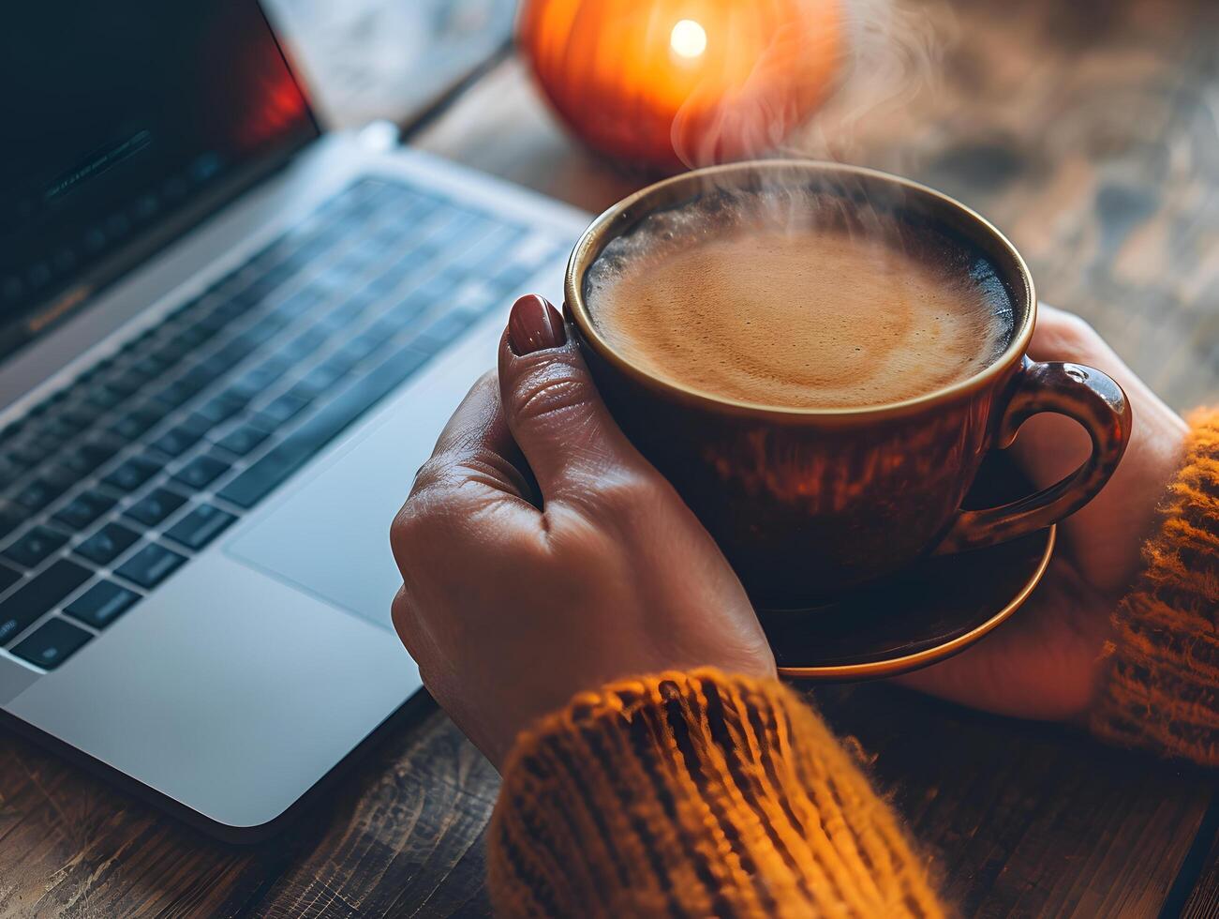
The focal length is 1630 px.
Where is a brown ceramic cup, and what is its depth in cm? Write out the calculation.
Position in the image: (847, 458)
Opposite edges: (589, 365), (1110, 473)
Size in the image = √((1110 - 589)² + (473 - 365)²) = 532 px
Real size ≈ 12.0 cm
Distance from the camera = focal length · real size / size in the image = 1630 · 12.0 / 532 = 36.8 cm
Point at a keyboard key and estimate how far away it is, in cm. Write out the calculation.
Position in the image: (322, 429)
Opposite edges: (231, 502), (420, 351)
Size in the image = √((420 - 231)² + (502 - 351)²) = 242 px
Real size ≈ 7.4 cm
Distance from the camera = focal length · real size / size in the image = 1630 · 7.4 / 242 = 49.8 cm
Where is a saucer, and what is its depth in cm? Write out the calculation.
Position in the image: (917, 603)
Opposite edges: (780, 674), (1053, 527)
Size in the image = √((1053 - 780)² + (674 - 527)²) = 310 px
Real size ≈ 7.3 cm
Distance from the camera = focal length · real size / size in the image = 1630 · 7.3 / 310 = 38.4 cm
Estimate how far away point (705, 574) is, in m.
0.365
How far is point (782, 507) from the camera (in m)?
0.363
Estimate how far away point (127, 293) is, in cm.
55.5
